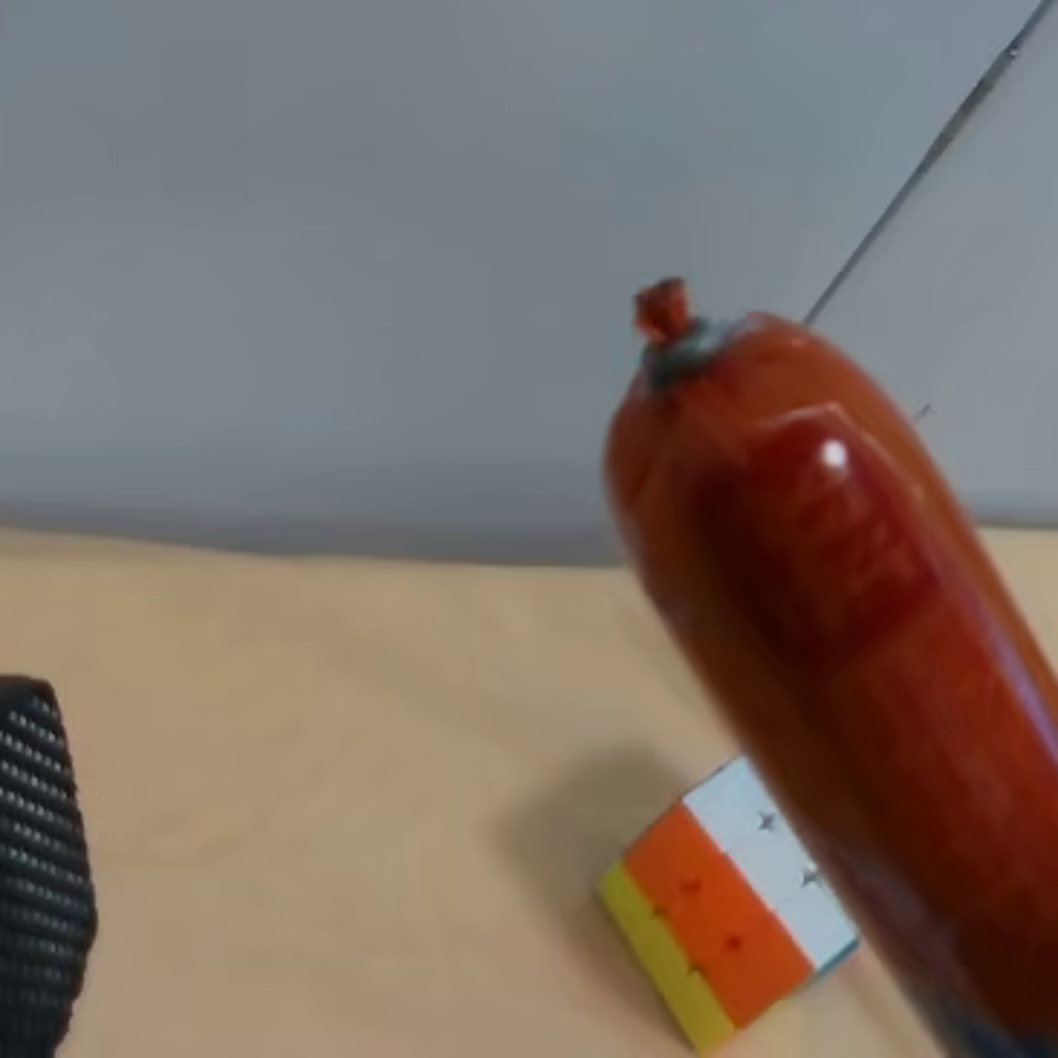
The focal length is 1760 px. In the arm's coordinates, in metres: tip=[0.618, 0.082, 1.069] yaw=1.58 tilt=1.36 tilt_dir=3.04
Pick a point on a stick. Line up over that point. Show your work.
Stick: pixel (888, 651)
Where the gripper would land: below the picture
Gap right in the picture ≈ 0.012 m
Gap up in the picture ≈ 0.023 m
Picture right, in the arm's axes = (cos(yaw), sin(yaw)) = (cos(1.58), sin(1.58)) = (-0.009, 1.000)
Picture up, in the arm's axes = (-sin(yaw), cos(yaw)) = (-1.000, -0.009)
Move = gap right × picture right + gap up × picture up = 0.012 × (-0.009, 1.000) + 0.023 × (-1.000, -0.009) = (-0.023, 0.012) m
Target = tip + move = (0.618, 0.082) + (-0.023, 0.012) = (0.595, 0.094) m
Length of the move = √((-0.023)² + 0.012²) = 0.026 m
Lined up before the move (within 0.02 m)? 0.026 ≥ 0.02, so no
